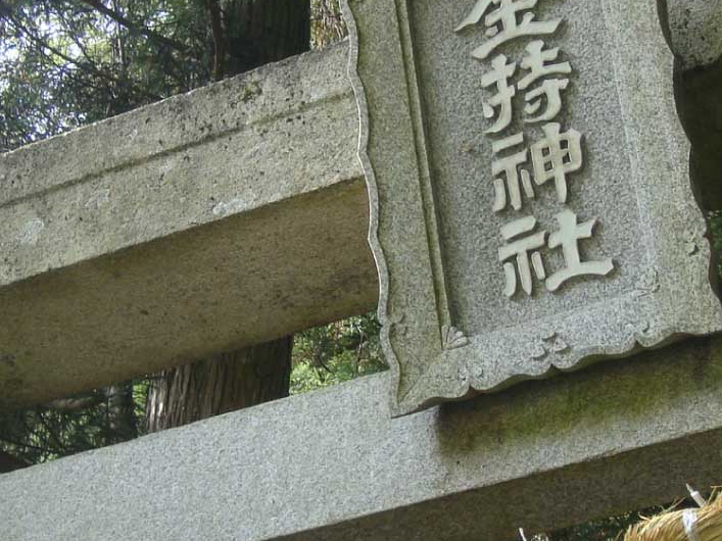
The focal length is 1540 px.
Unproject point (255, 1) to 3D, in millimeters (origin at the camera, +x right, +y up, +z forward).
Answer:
(-323, 827, 4717)

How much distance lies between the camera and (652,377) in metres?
2.21

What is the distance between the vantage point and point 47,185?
9.56 ft

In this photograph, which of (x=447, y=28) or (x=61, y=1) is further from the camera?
(x=61, y=1)

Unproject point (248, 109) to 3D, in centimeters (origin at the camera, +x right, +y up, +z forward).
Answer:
(-20, 29, 279)

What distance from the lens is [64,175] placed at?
9.54 ft

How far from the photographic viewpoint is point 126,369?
3.01 meters

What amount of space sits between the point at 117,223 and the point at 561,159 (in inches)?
34.0

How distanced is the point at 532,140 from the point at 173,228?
0.69 meters

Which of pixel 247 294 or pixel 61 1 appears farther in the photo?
pixel 61 1

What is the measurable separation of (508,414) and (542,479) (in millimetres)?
112

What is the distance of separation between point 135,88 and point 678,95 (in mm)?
2831

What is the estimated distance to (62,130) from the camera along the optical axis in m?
5.03

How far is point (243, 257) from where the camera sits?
2.77 metres

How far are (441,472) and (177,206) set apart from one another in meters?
0.77

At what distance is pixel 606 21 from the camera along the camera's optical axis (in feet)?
7.91

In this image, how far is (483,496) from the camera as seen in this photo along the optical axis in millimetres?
2262

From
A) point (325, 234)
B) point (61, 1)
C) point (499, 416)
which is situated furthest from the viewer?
point (61, 1)

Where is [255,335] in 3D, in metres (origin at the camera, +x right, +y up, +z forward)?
(-0.20, -0.12, 2.92)

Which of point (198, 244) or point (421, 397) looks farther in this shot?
point (198, 244)

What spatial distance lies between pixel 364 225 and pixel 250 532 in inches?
23.9

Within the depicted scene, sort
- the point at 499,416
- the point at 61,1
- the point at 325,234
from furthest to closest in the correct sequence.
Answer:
1. the point at 61,1
2. the point at 325,234
3. the point at 499,416

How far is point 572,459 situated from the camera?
7.19 feet
